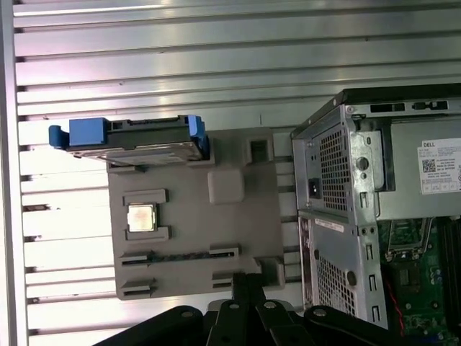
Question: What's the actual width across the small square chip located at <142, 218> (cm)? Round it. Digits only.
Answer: 4

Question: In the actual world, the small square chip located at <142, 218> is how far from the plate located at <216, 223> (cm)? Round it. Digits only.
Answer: 9

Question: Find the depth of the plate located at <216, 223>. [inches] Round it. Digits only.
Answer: 14

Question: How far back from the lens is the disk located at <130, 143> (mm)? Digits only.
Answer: 223

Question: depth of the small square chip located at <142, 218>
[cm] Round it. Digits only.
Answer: 35

